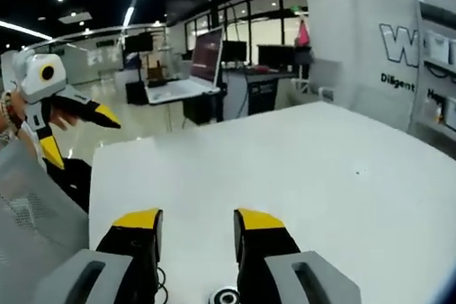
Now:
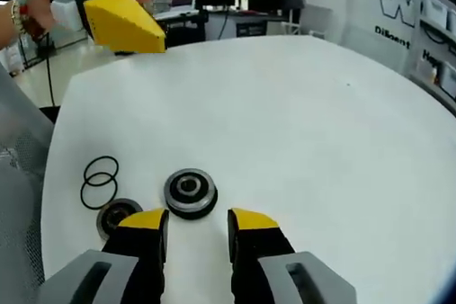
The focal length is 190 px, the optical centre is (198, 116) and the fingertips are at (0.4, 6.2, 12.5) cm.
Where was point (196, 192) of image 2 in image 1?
[233, 303]
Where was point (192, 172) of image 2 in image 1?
[229, 288]
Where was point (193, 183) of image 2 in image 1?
[231, 298]
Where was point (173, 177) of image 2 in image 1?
[215, 293]
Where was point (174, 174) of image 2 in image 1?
[216, 291]
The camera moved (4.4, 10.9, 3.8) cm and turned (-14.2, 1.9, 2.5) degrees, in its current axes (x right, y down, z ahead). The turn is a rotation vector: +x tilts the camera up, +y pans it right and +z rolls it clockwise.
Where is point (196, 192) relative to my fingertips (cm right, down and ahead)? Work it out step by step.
Match in image 1: (233, 303)
Lens distortion: too large to triangulate
Estimated depth: about 13.9 cm
Right of the camera: about -0.1 cm
Down from the camera: about 5.9 cm
From the fingertips = (right, down, depth) - fingertips = (-0.1, 5.9, 13.9) - (0.4, 6.2, 12.5) = (-0.5, -0.3, 1.4) cm
Would closing now pinch that exact spot? maybe
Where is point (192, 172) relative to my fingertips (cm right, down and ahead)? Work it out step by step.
Match in image 1: (229, 288)
Lens distortion: too large to triangulate
Estimated depth: about 15.9 cm
Right of the camera: about -0.6 cm
Down from the camera: about 4.8 cm
From the fingertips = (right, down, depth) - fingertips = (-0.6, 4.8, 15.9) - (0.4, 6.2, 12.5) = (-1.0, -1.4, 3.4) cm
Would closing now pinch that exact spot? no
